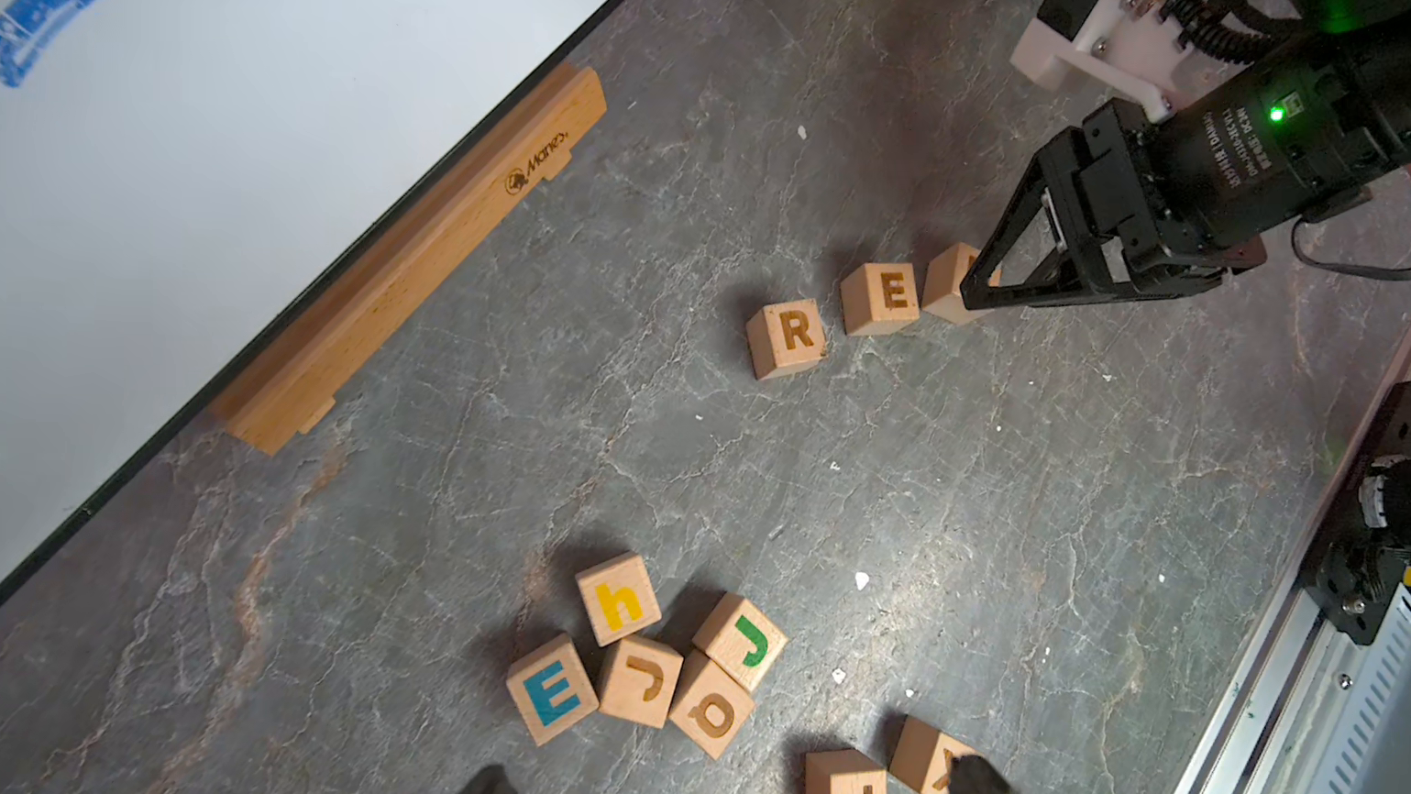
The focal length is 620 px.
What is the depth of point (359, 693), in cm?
26.2
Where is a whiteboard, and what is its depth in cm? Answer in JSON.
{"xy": [162, 84], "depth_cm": 16.4}
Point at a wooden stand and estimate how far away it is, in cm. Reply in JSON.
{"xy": [272, 405], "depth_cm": 21.5}
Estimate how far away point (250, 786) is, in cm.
24.7
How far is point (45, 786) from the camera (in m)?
0.229
